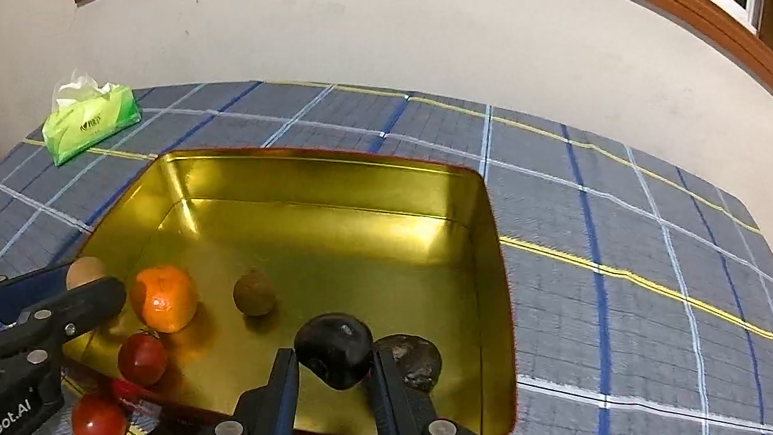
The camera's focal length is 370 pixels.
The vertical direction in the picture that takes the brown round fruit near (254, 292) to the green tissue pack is up.
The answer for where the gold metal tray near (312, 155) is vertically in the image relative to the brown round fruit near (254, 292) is up.
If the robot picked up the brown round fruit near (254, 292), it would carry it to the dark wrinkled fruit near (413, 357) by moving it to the right in the frame.
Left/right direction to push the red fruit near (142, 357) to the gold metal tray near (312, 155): right.
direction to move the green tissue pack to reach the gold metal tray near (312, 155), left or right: right
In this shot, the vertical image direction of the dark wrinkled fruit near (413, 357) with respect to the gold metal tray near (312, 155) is down.
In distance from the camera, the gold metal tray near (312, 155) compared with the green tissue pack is closer.
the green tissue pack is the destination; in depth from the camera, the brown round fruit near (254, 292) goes farther
